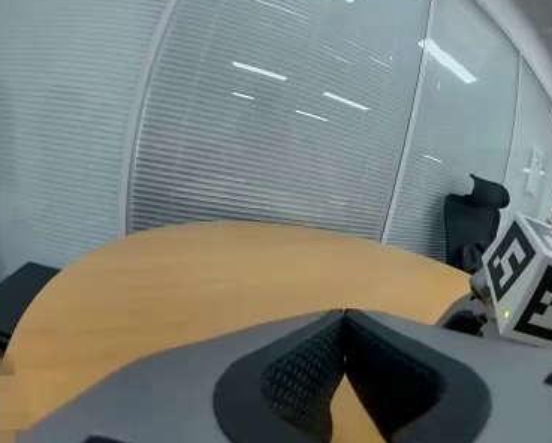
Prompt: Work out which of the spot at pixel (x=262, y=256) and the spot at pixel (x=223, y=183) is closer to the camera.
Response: The spot at pixel (x=262, y=256)

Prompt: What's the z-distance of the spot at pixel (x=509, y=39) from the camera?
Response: 773 mm

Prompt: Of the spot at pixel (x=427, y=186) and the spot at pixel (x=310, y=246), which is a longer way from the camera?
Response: The spot at pixel (x=427, y=186)

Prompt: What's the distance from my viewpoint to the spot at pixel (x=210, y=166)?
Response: 806 mm

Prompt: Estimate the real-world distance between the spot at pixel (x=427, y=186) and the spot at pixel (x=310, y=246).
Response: 777 mm

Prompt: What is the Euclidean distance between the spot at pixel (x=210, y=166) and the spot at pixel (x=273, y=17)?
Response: 603 mm

